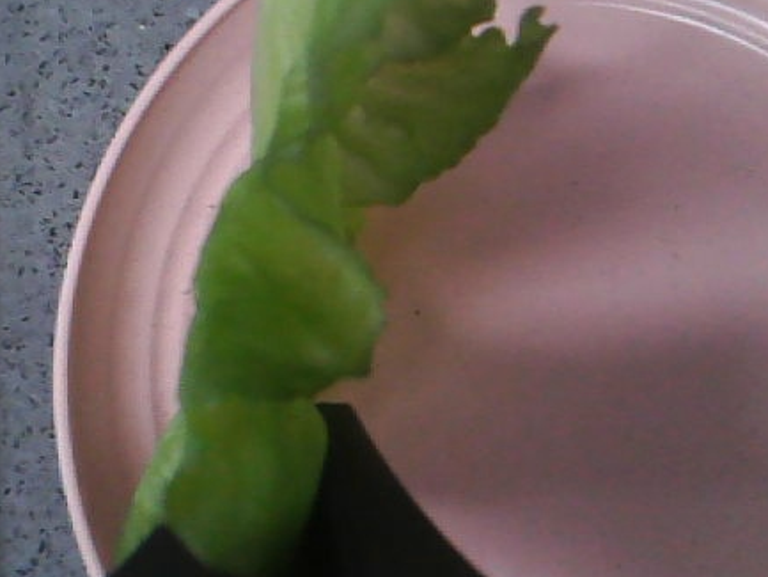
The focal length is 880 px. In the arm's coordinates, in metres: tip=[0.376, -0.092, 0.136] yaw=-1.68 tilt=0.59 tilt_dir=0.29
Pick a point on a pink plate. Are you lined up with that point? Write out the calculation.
Pink plate: at (611, 393)
Spot straight below the gripper: (366, 447)
Error right in the picture ≈ 0.049 m
Error up in the picture ≈ 0.012 m
Picture right, in the arm's axes = (cos(yaw), sin(yaw)) = (cos(-1.68), sin(-1.68)) = (-0.109, -0.994)
Picture up, in the arm's axes = (-sin(yaw), cos(yaw)) = (0.994, -0.109)
Move = error right * picture right + error up * picture up = 0.049 * (-0.109, -0.994) + 0.012 * (0.994, -0.109) = (0.007, -0.050) m
Target = tip + move = (0.376, -0.092) + (0.007, -0.050) = (0.383, -0.142) m
Distance to move = sqrt(0.007^2 + (-0.050)^2) = 0.050 m
Lined up (within 0.02 m)? 0.050 >= 0.02, so no
